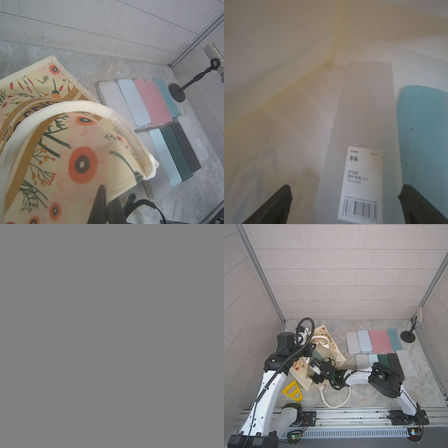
Measured from the fingertips, the light blue pencil case located at (427, 135) is 12.4 cm away.
